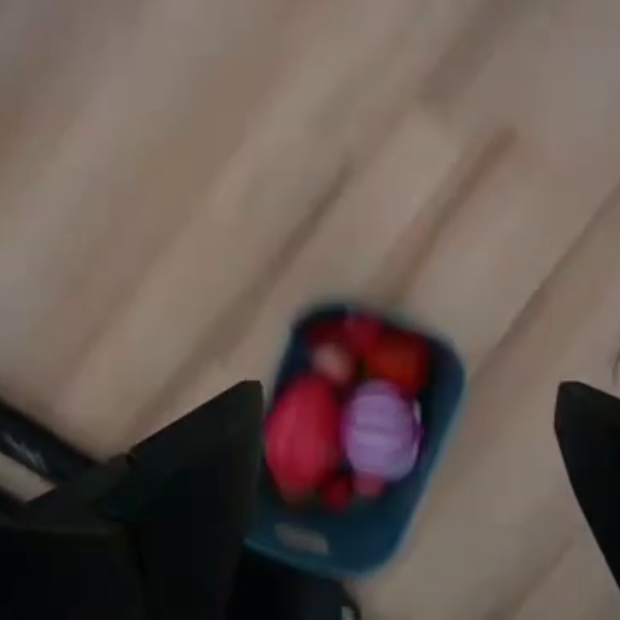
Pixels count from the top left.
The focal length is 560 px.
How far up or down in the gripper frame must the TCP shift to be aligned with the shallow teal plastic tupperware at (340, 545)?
You'd move 19.5 centimetres down.
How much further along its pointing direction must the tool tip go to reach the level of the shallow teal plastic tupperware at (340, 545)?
The shallow teal plastic tupperware at (340, 545): 17.9 centimetres.
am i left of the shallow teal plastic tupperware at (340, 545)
no
